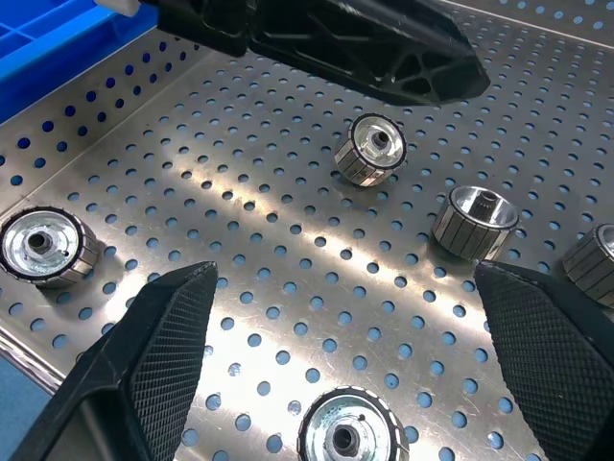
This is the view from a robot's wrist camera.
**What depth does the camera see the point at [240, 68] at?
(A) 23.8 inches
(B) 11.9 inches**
(B)

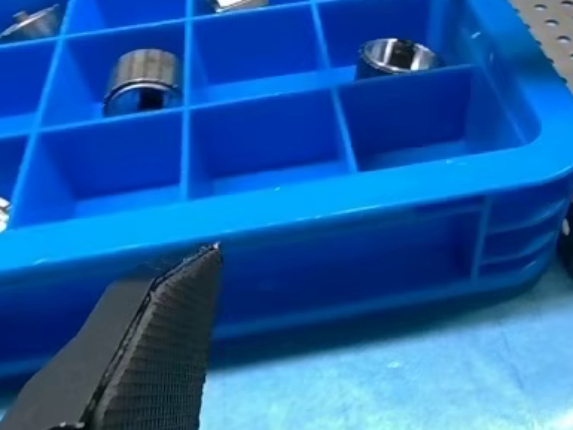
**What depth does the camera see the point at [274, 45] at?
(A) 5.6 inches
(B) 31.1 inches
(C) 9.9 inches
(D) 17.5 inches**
(C)

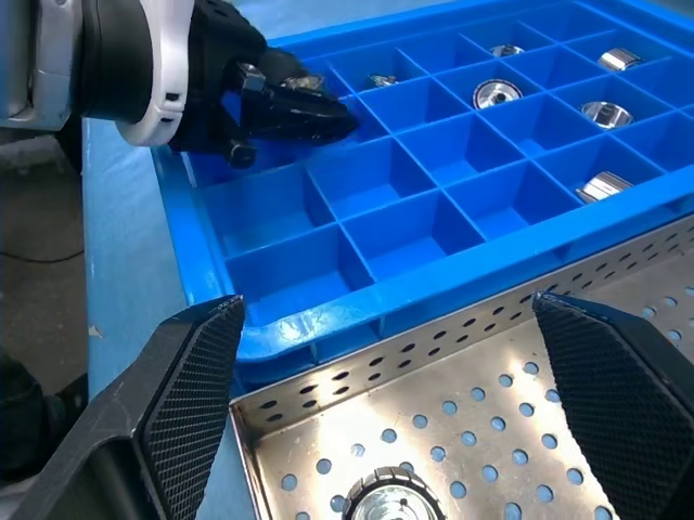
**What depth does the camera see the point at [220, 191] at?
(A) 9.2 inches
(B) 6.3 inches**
(A)

